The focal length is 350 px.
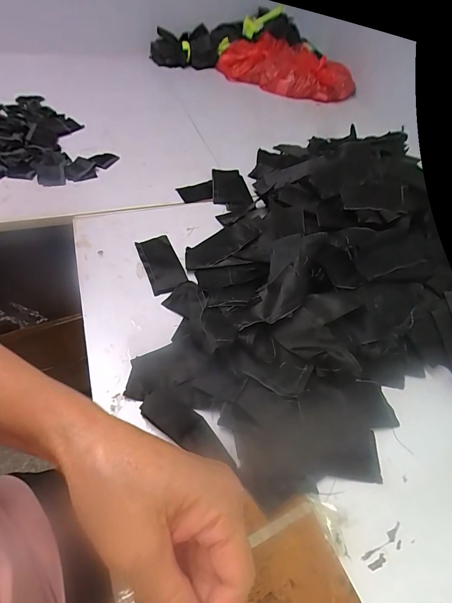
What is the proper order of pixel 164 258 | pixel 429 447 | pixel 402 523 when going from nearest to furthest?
pixel 402 523
pixel 429 447
pixel 164 258

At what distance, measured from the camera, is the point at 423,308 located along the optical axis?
1.490ft

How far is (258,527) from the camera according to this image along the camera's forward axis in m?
0.306

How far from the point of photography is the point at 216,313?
43.7 centimetres

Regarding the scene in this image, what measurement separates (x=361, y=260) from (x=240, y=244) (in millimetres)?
186

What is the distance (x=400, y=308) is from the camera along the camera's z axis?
45.2cm

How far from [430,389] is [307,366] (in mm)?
158

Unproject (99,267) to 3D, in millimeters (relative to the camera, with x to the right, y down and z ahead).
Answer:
(-190, -51, 517)

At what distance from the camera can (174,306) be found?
18.79 inches

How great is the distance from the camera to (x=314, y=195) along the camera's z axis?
608 mm

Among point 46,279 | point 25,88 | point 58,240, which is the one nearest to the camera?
point 58,240

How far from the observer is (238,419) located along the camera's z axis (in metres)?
0.369

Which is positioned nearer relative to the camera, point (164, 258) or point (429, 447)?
point (429, 447)

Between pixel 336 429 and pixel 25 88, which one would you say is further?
pixel 25 88

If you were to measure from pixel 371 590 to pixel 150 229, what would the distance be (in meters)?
0.521

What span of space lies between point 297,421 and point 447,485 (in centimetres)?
16.5

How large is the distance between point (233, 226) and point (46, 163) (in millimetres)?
416

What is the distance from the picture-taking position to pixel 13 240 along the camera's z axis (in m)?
0.618

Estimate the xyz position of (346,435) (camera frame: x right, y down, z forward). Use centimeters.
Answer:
(13.1, 14.5, 37.5)

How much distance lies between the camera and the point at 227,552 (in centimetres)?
15.3

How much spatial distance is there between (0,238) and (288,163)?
55.5cm

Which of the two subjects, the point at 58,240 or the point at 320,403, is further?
the point at 58,240

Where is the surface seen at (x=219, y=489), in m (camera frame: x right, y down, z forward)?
(-0.003, 0.087, 0.159)
